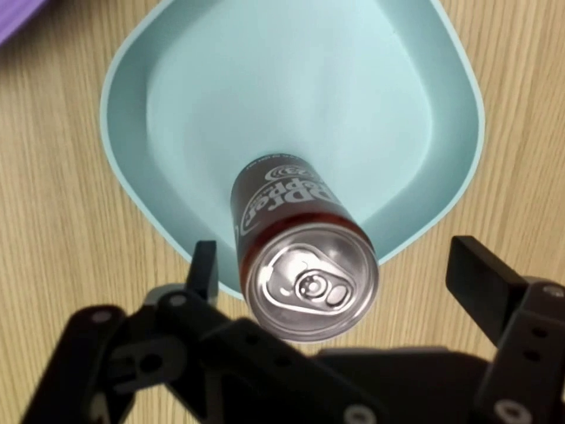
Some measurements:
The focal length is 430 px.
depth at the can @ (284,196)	18.4 cm
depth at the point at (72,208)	25.2 cm
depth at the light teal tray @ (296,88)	24.8 cm
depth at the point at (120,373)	9.6 cm
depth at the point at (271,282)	16.4 cm
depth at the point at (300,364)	8.2 cm
